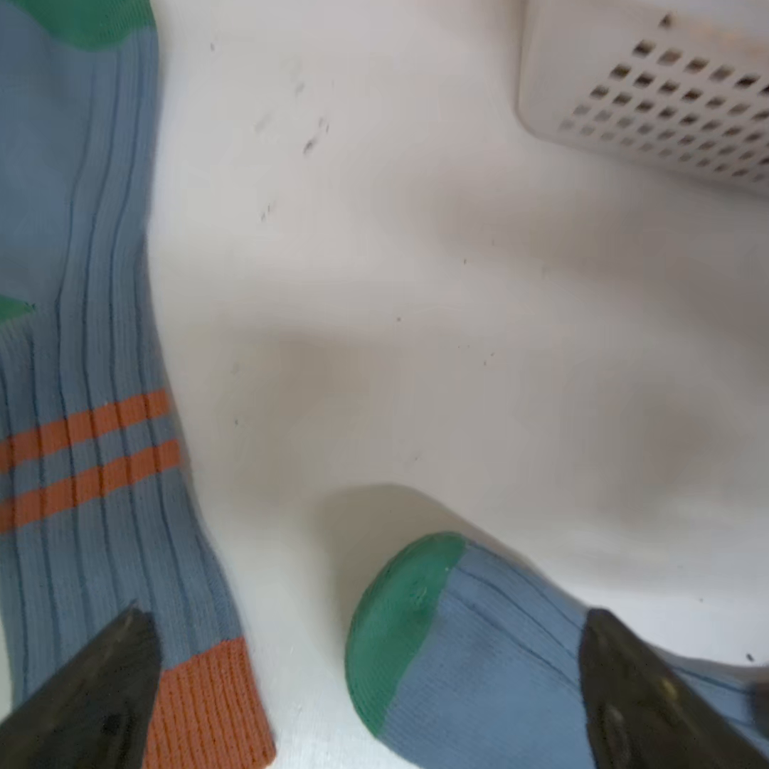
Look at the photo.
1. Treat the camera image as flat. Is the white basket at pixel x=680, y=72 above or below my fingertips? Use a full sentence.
In the camera image, the white basket at pixel x=680, y=72 is above the fingertips.
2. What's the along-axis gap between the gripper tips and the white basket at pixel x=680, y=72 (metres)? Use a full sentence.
The approach-axis offset between the TCP and the white basket is 0.143 meters.
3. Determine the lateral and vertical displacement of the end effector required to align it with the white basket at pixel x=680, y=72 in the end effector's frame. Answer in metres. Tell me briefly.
You'd move 0.118 meters right and 0.098 meters up.
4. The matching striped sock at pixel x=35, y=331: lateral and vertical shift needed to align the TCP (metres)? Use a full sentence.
To center the matching striped sock at pixel x=35, y=331 on the tool axis, the gripper moves 0.124 meters left and 0.017 meters up.
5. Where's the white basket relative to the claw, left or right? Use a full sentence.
In this image, the white basket sits on the gripper's right.
